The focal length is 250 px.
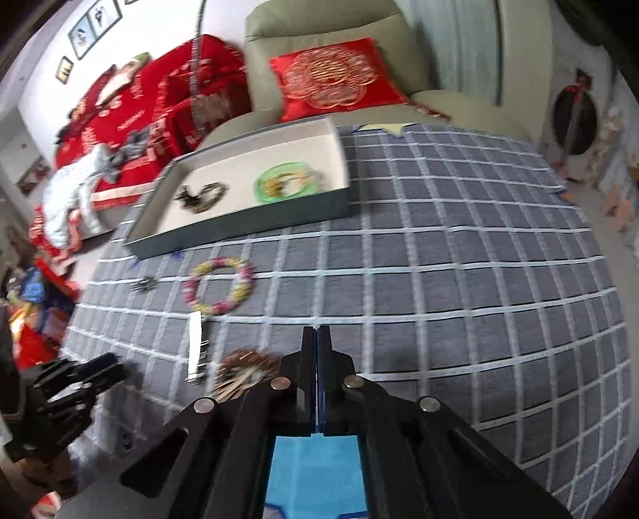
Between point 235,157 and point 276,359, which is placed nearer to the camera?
point 276,359

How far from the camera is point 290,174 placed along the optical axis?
27.5cm

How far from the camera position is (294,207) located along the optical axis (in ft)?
0.733

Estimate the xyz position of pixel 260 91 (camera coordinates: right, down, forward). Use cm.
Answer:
(-22.2, -77.4, 82.3)

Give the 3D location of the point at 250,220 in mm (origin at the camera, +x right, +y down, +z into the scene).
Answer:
(-62, -51, 234)

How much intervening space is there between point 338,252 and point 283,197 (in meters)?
0.101

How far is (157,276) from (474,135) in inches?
20.07

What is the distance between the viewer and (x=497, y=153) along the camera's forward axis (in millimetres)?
262

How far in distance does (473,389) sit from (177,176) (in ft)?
1.652

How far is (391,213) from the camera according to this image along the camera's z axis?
0.229 meters

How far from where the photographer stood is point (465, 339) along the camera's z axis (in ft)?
0.485

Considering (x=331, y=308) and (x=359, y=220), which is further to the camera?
(x=359, y=220)

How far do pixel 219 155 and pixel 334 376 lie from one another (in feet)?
1.351

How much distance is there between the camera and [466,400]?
12.4cm

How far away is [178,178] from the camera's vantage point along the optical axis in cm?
37.5

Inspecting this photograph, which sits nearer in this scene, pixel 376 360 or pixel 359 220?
pixel 376 360

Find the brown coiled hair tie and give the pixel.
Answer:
(244, 367)

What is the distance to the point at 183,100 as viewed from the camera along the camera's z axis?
0.778 m
